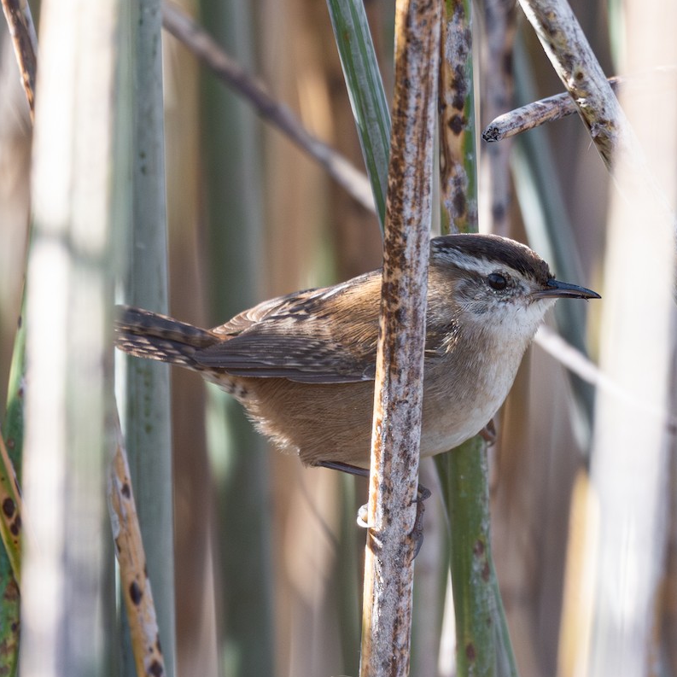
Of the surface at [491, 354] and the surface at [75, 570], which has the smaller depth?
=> surface at [75, 570]
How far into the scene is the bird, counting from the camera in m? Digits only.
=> 0.340
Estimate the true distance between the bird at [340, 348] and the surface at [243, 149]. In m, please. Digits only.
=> 0.062
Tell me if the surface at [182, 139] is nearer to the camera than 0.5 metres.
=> Yes.
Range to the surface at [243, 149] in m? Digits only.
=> 0.365
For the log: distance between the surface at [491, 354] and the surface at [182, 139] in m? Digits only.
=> 0.122
